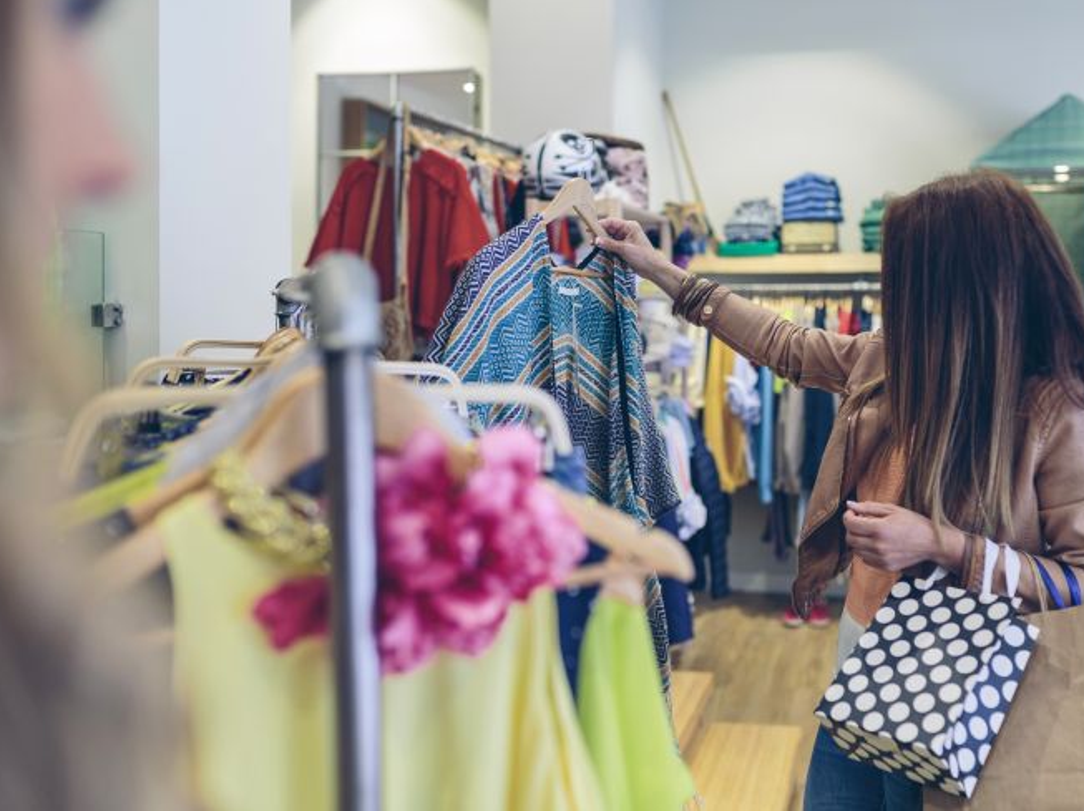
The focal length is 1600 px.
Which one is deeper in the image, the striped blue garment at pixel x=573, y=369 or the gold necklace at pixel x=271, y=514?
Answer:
striped blue garment
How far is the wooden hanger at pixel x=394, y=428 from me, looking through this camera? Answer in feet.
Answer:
4.0
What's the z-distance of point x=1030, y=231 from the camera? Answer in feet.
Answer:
6.1
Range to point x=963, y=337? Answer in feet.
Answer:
6.1
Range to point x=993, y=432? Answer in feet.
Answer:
6.1
